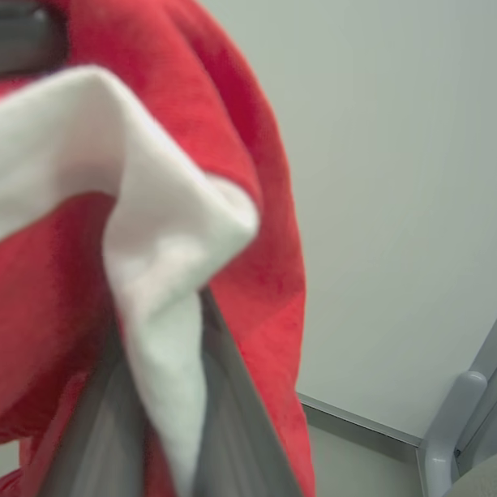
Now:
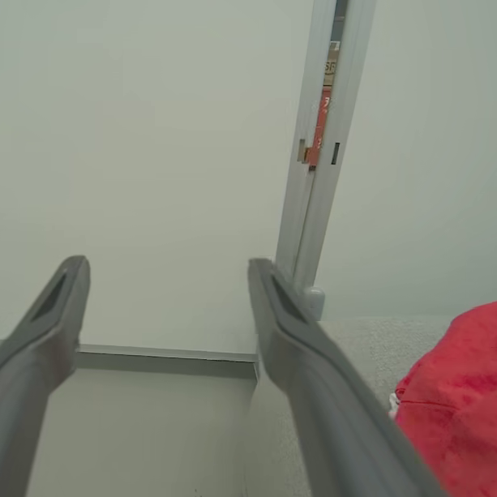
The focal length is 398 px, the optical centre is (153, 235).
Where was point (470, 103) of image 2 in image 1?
out of view
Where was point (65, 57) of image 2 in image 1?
[296, 73]
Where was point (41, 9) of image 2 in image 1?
[285, 21]
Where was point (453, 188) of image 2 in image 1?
out of view
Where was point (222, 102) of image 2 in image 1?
[472, 148]
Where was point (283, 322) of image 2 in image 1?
on the gripper
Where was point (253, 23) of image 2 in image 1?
out of view
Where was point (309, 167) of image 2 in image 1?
out of view
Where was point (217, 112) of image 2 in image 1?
[462, 158]
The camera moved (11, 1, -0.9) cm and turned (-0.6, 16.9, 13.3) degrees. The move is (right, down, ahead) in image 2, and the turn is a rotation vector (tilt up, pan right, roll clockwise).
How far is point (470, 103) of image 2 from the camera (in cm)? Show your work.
Same point in image 1: out of view, so can't triangulate
Estimated depth ~ 58.6 cm
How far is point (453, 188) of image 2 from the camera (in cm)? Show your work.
Same point in image 1: out of view, so can't triangulate
Estimated depth ~ 63.7 cm
